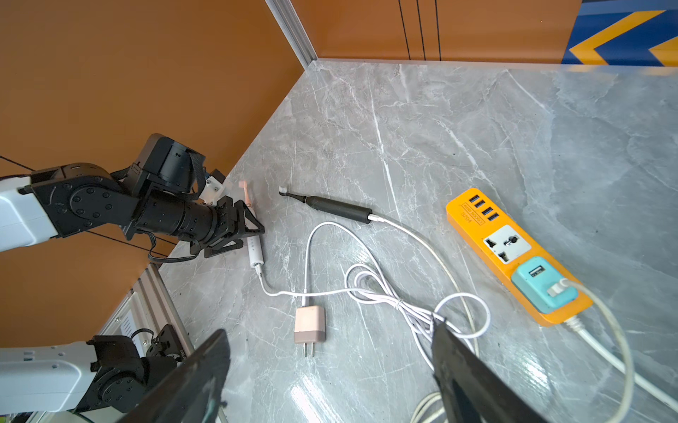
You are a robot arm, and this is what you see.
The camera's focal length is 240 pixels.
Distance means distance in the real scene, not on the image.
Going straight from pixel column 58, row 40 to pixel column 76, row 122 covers 12.9 cm.
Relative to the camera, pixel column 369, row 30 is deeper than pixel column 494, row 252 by 27.8 cm.
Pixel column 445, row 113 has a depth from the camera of 42.7 cm.
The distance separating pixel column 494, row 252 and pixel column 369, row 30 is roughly 52.7 cm.
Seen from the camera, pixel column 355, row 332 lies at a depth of 33.7 cm.
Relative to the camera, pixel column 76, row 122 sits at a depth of 45.8 cm.
